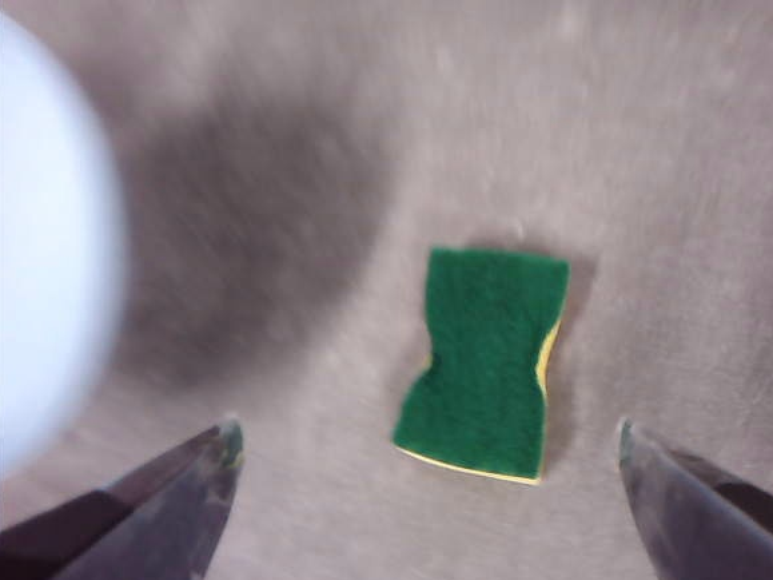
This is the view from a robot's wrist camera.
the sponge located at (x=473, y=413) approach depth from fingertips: 113 millimetres
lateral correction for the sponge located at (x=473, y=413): right
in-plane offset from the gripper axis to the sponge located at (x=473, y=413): right: 18 millimetres; down: 60 millimetres
